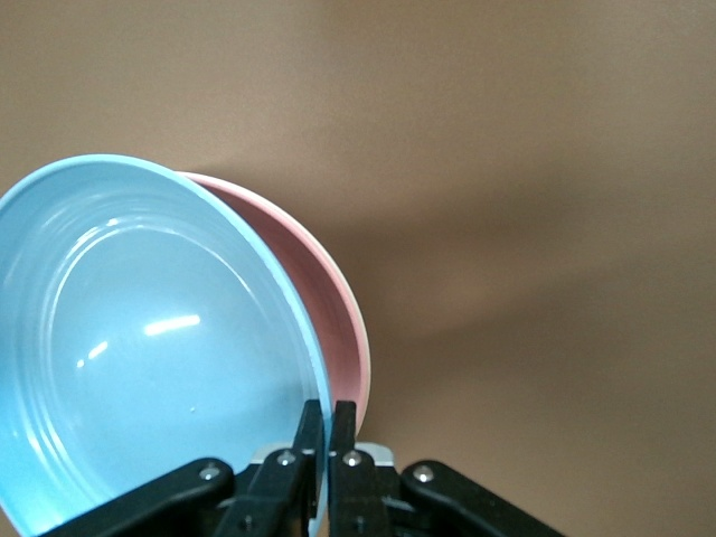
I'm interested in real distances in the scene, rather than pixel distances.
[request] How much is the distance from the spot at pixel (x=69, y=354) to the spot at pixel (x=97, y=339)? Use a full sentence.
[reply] The segment joining the spot at pixel (x=69, y=354) and the spot at pixel (x=97, y=339) has a length of 0.5 inches.
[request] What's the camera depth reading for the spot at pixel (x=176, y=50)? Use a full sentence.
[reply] In camera coordinates, the spot at pixel (x=176, y=50) has a depth of 8.5 inches.
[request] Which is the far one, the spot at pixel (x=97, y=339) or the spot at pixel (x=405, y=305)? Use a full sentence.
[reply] When the spot at pixel (x=97, y=339) and the spot at pixel (x=405, y=305) are compared by camera distance, the farther is the spot at pixel (x=405, y=305).
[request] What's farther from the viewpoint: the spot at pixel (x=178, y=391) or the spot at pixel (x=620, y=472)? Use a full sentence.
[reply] Out of the spot at pixel (x=178, y=391) and the spot at pixel (x=620, y=472), the one further from the camera is the spot at pixel (x=620, y=472).
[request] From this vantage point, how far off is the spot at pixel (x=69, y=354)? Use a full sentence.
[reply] The camera sees the spot at pixel (x=69, y=354) at a depth of 6.8 inches.
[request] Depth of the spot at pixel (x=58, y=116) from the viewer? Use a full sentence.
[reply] In this image, the depth of the spot at pixel (x=58, y=116) is roughly 8.9 inches.
